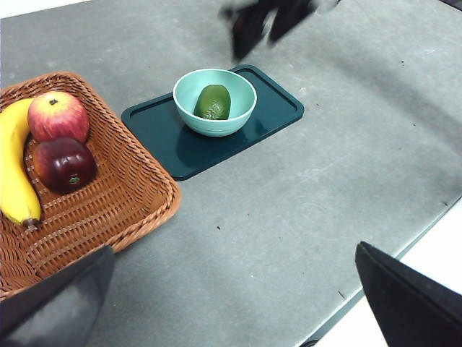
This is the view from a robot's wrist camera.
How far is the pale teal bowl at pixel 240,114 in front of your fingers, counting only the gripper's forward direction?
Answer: Roughly 15.3 inches.
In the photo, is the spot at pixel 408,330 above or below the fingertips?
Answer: Below.
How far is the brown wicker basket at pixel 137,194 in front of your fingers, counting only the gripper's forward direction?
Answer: Roughly 10.4 inches.
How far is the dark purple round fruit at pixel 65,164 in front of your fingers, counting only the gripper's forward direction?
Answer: Roughly 9.6 inches.
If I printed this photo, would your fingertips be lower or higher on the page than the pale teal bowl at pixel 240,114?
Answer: Lower.
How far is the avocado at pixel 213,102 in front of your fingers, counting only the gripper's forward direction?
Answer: Roughly 14.8 inches.
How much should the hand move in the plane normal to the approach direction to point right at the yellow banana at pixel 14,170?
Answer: 9.9 inches left, 2.2 inches down.
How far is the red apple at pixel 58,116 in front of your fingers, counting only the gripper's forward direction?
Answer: Roughly 11.3 inches.
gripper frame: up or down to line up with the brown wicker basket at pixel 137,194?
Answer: Down.
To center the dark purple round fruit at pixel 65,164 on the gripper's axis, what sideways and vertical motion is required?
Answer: 7.6 inches left, 1.9 inches down.
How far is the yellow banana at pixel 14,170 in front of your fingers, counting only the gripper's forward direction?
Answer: Roughly 9.7 inches.
